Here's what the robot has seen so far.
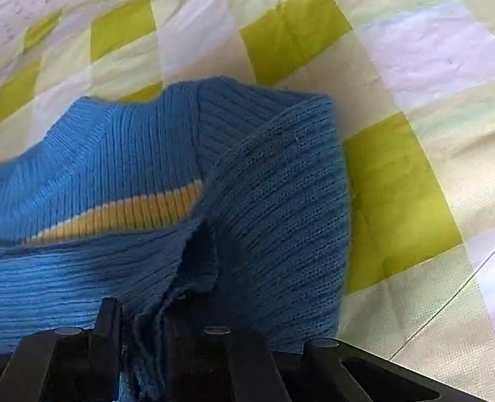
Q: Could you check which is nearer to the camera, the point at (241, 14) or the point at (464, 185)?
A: the point at (464, 185)
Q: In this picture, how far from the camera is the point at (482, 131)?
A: 16.4 centimetres
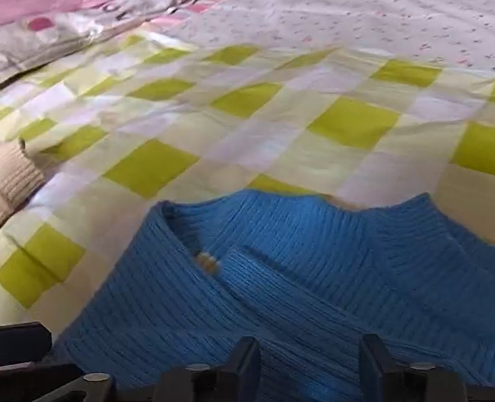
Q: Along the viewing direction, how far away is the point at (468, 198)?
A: 25.8 centimetres
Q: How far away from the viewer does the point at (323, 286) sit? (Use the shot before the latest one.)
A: 14.0 centimetres
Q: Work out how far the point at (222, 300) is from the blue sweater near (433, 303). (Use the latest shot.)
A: 9.9 centimetres
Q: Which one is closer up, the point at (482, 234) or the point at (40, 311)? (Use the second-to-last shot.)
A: the point at (482, 234)
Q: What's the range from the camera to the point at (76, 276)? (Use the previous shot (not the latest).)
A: 17.9 centimetres
